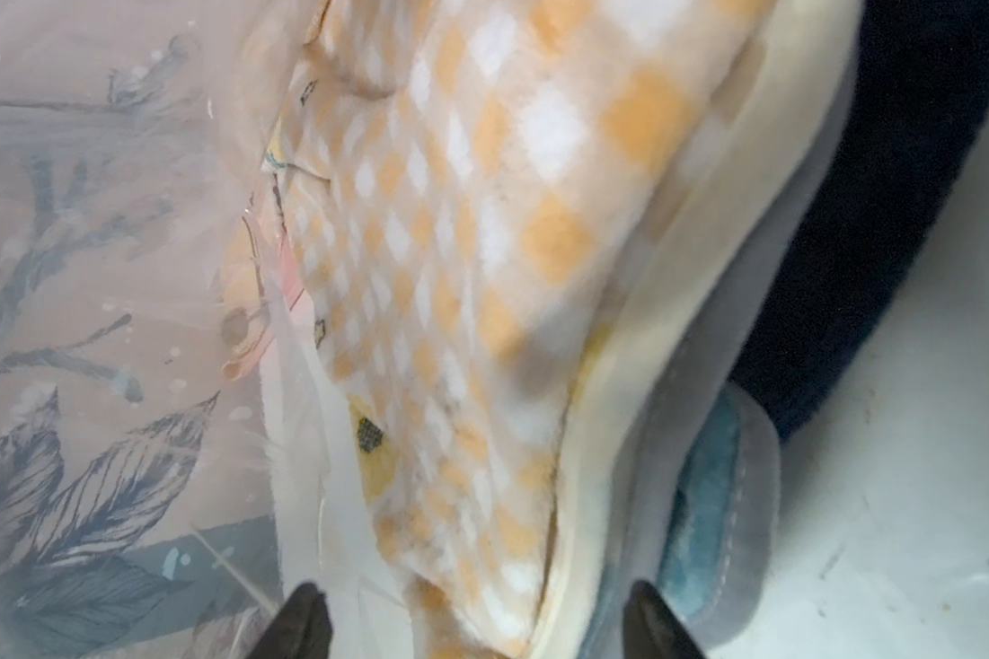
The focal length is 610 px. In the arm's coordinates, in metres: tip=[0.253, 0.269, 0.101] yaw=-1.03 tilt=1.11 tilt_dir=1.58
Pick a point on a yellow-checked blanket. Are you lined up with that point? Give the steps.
Yellow-checked blanket: pixel (534, 124)
Spot straight below the gripper: (717, 534)
Gap right in the image ≈ -0.006 m
Gap up in the image ≈ 0.075 m
Image right, in the arm's axes = (cos(yaw), sin(yaw)) = (cos(-1.03), sin(-1.03)) = (0.515, -0.857)
Image up, in the arm's axes = (-sin(yaw), cos(yaw)) = (0.857, 0.515)
Move = gap right · image right + gap up · image up = -0.006 · (0.515, -0.857) + 0.075 · (0.857, 0.515) = (0.061, 0.044) m
Target = tip + move = (0.253, 0.269) + (0.061, 0.044) = (0.314, 0.313) m
Length of the move = √(0.061² + 0.044²) = 0.075 m
Lined up (within 0.02 m)? 0.075 ≥ 0.02, so no
